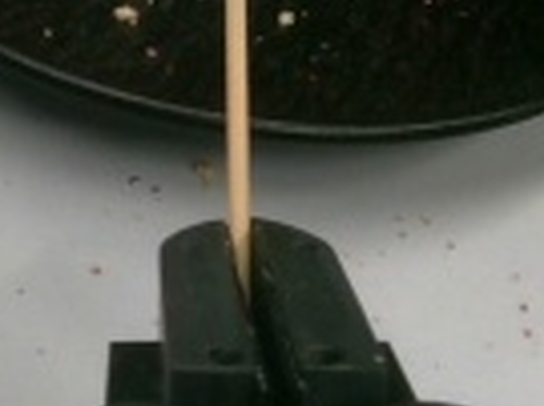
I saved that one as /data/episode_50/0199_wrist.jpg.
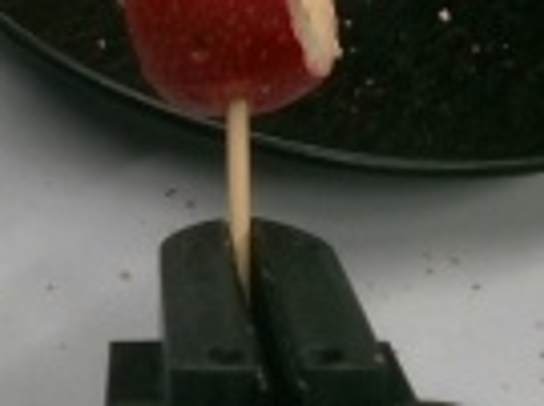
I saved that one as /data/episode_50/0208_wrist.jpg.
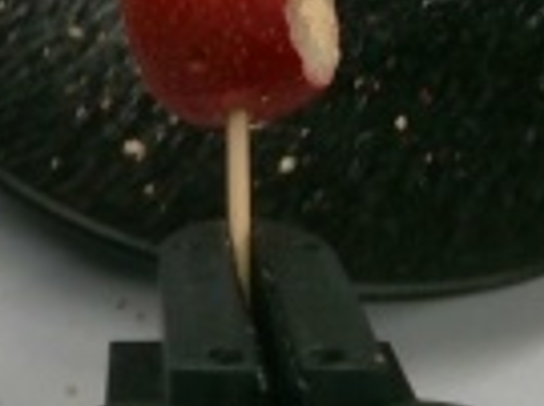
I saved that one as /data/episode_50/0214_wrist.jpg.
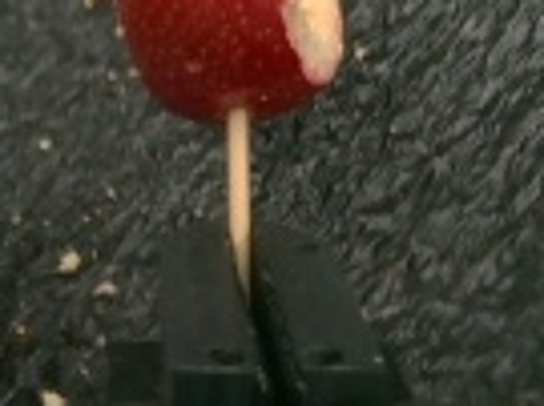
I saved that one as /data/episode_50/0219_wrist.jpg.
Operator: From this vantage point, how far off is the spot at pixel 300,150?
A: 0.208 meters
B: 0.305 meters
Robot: A
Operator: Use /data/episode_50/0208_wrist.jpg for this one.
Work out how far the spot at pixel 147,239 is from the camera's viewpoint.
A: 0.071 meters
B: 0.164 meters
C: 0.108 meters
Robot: B
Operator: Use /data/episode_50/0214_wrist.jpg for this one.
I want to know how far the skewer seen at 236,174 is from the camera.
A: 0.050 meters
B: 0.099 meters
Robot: B
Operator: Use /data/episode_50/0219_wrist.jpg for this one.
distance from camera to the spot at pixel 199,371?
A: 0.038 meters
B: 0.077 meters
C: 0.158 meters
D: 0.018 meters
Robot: B
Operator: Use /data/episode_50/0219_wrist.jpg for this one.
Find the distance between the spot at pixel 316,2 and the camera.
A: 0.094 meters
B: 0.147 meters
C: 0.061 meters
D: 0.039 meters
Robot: A
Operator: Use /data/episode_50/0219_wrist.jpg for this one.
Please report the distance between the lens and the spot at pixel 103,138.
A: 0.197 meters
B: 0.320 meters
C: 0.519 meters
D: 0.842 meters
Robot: A
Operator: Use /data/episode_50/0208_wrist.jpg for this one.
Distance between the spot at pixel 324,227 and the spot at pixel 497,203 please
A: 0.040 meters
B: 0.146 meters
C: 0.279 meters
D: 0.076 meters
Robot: A
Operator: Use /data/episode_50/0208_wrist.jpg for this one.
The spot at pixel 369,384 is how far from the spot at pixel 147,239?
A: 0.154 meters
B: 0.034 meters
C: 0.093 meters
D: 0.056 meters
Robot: C
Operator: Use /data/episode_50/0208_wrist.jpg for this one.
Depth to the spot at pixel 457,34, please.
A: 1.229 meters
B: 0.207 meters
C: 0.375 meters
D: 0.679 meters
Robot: B
